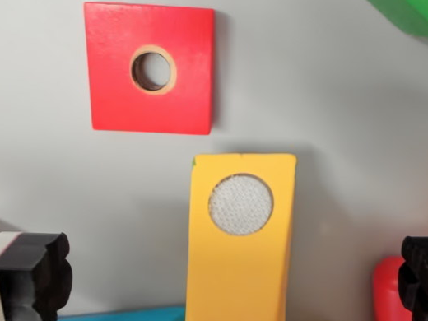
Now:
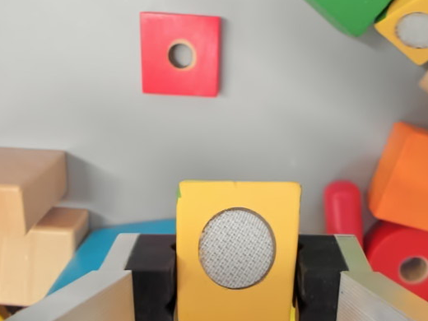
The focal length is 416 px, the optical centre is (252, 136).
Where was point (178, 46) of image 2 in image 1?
[147, 56]
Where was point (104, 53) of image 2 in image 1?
[35, 66]
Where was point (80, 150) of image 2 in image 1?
[6, 209]
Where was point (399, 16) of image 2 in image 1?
out of view
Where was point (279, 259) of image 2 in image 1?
moved
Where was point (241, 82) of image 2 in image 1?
[247, 111]
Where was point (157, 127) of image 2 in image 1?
[121, 177]
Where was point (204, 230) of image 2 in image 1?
moved
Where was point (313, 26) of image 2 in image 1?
[360, 25]
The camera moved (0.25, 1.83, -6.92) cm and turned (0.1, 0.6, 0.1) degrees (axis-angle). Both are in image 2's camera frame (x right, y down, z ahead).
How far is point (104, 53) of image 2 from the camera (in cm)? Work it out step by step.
Match in image 1: (35, 66)
Lens distortion: small
Without the rotation = (35, 66) rotated by (-0.1, -0.6, -0.1) degrees = (29, 67)
Shift in x = 29 - 104 = -75 px
Pixels from centre = 29 - 252 = -223 px
Depth = (focal length * move right - pixels from centre * move ahead) / shift = (416 * 0.25 - (-223) * (-6.92)) / (-75) = (104 - 1543.16) / (-75) = -1439.16 / (-75) = 19.2 cm
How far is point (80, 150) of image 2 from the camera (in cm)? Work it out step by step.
Match in image 1: (6, 209)
Lens distortion: small
Without the rotation = (6, 209) rotated by (-0.1, -0.6, -0.1) degrees = (0, 211)
Shift in x = 0 - 80 = -80 px
Pixels from centre = 0 - 252 = -252 px
Depth = (focal length * move right - pixels from centre * move ahead) / shift = (416 * 0.25 - (-252) * (-6.92)) / (-80) = (104 - 1743.84) / (-80) = -1639.84 / (-80) = 20.5 cm
